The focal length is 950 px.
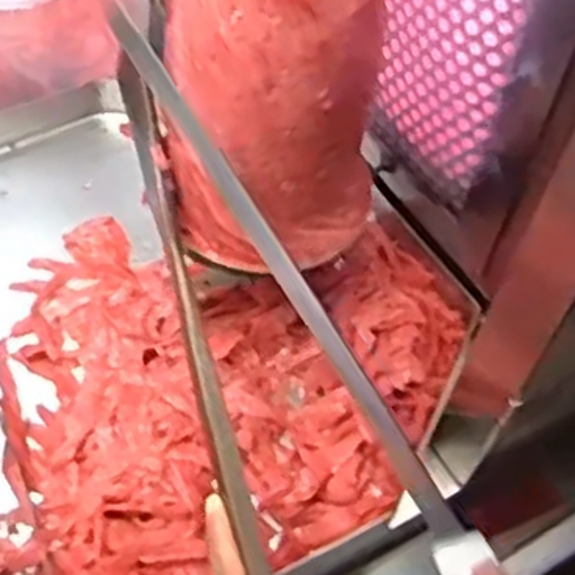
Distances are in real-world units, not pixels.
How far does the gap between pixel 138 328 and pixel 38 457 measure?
0.10m

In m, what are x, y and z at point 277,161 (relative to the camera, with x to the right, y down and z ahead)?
(-0.006, -0.066, 0.500)

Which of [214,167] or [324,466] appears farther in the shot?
[324,466]

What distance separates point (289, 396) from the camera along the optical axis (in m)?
0.62

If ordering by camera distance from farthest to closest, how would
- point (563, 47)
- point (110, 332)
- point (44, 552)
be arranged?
point (110, 332) > point (44, 552) > point (563, 47)

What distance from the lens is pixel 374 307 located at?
62.4cm

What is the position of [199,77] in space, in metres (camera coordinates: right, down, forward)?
(-0.045, -0.106, 0.476)

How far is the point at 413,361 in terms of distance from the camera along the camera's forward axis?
0.60 meters

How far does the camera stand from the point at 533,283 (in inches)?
23.75

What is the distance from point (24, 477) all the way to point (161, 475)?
88 millimetres

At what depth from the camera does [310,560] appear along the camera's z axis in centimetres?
55.3

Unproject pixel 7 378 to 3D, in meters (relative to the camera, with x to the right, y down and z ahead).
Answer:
(-0.184, 0.060, 0.609)

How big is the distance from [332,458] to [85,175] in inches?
12.02

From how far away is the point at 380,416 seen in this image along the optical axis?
522 mm

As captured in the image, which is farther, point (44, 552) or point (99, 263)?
point (99, 263)

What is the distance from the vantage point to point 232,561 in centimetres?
46.9

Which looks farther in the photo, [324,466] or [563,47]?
[324,466]

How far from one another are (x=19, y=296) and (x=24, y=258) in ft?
0.12

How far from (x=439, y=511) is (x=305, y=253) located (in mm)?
162

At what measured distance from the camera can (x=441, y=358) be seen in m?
0.62

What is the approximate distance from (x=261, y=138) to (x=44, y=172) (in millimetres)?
297

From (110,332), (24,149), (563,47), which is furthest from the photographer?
(24,149)

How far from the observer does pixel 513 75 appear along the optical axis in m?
0.51
